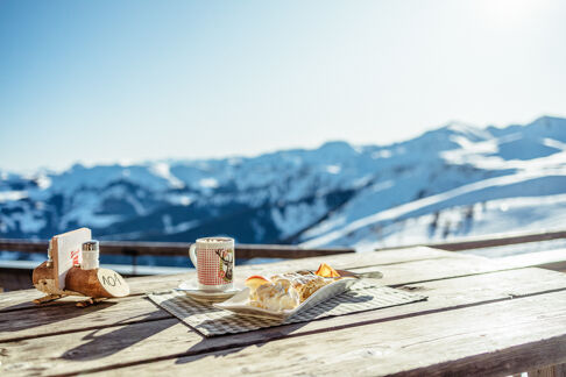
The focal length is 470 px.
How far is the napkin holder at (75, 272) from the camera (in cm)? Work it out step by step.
Edges: (33, 284), (128, 284)
Actual span ~ 23.2 cm
Apparent span = 128 - 33 = 95 px
Distance = focal length * actual span / apparent span = 470 * 23.2 / 95 = 114.8 cm
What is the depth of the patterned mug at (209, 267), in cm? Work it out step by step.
Edges: (212, 237), (212, 290)
Actual span ~ 13.5 cm
Apparent span = 290 - 237 = 53 px
Distance = focal length * actual span / apparent span = 470 * 13.5 / 53 = 119.7 cm
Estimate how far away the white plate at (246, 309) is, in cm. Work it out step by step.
Edges: (214, 304), (346, 290)
Actual span ~ 29.8 cm
Apparent span = sqrt((346 - 214)**2 + (304 - 290)**2) = 133 px
Distance = focal length * actual span / apparent span = 470 * 29.8 / 133 = 105.3 cm
